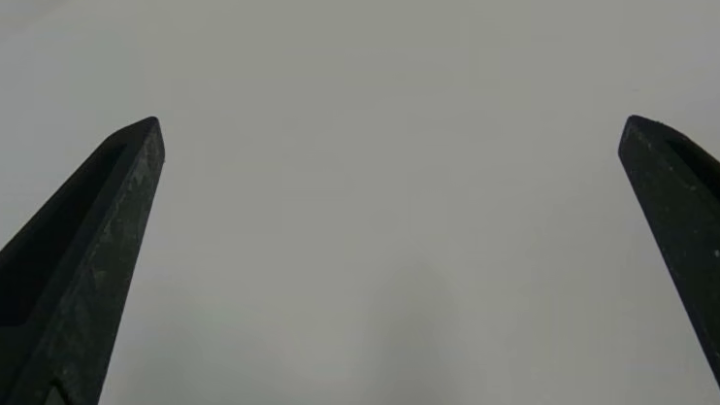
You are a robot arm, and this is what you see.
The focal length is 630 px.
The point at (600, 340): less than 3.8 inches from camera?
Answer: No.
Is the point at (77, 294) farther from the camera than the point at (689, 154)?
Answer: No.
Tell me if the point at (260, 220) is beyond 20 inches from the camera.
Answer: No.
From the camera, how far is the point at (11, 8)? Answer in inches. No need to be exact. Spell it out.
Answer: Seventeen inches.
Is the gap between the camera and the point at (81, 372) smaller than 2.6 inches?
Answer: No.
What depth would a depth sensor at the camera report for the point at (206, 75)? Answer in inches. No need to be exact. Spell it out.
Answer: Fourteen inches.
